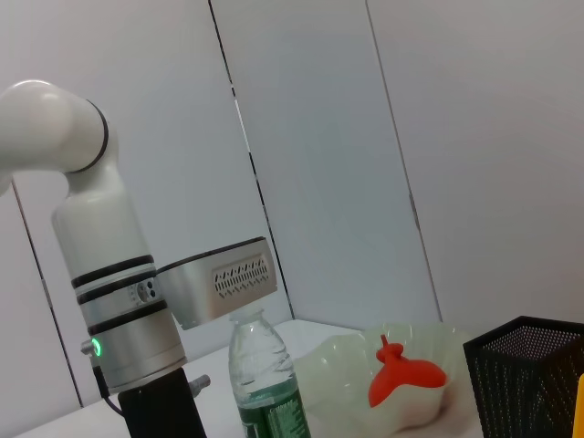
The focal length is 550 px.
<question>Need depth of the point at (x=192, y=48) from the camera. In centimeters, please. Answer in a sentence.</question>
<answer>The point at (x=192, y=48) has a depth from the camera of 101.2 cm.</answer>
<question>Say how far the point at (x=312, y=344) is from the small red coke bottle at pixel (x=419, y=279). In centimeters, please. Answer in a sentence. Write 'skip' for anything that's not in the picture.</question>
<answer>skip</answer>
